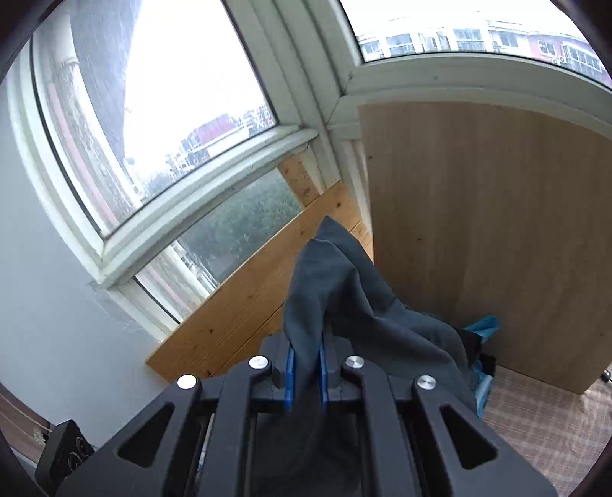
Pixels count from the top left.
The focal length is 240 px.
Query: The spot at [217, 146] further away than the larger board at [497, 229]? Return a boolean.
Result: True
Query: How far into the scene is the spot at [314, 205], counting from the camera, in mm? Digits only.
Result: 400
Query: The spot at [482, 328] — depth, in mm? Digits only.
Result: 298
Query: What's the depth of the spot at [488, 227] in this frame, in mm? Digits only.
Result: 251
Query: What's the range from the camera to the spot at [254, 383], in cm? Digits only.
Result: 7.1
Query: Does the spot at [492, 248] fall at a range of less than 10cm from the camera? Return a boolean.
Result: False
